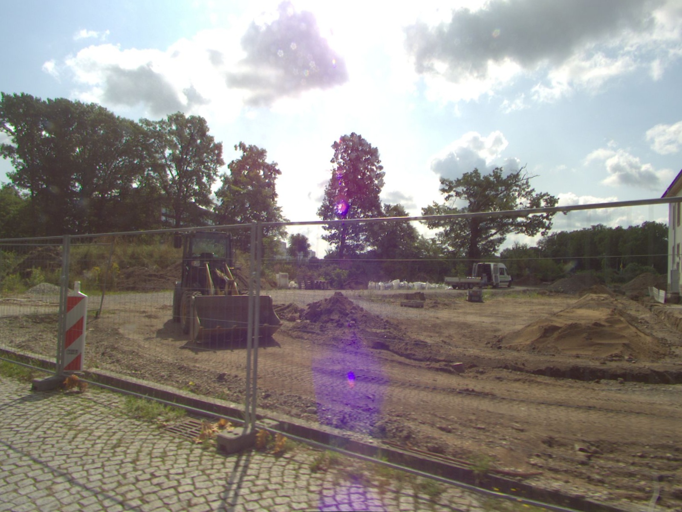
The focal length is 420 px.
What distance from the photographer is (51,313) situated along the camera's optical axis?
11.1m

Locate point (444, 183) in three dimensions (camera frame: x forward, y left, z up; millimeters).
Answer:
(68767, -16946, 11330)

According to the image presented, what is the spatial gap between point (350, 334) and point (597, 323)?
678 cm

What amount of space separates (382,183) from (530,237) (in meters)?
23.3

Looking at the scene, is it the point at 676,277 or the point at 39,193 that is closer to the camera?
the point at 676,277

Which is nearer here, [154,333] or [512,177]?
[154,333]

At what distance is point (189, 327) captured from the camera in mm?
9783

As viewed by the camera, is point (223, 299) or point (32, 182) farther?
point (32, 182)

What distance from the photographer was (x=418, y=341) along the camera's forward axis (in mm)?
10542

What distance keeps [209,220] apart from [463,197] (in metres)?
40.7

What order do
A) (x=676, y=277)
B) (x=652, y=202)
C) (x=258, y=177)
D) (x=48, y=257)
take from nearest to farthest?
(x=652, y=202) → (x=48, y=257) → (x=676, y=277) → (x=258, y=177)

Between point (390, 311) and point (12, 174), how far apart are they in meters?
81.8

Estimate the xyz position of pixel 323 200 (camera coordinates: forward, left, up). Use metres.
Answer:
(65.91, 2.70, 8.40)

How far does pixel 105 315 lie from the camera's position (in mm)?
11993

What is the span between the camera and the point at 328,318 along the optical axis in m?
12.9

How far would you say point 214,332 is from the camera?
28.8 feet

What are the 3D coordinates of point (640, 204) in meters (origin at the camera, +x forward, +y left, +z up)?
(2.50, -1.79, 0.29)

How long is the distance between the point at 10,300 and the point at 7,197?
74491mm

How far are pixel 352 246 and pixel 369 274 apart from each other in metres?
16.1

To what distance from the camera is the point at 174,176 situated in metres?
67.8

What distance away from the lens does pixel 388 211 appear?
190ft

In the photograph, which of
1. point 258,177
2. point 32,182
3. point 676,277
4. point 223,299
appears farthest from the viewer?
point 32,182

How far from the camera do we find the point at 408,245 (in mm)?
53732
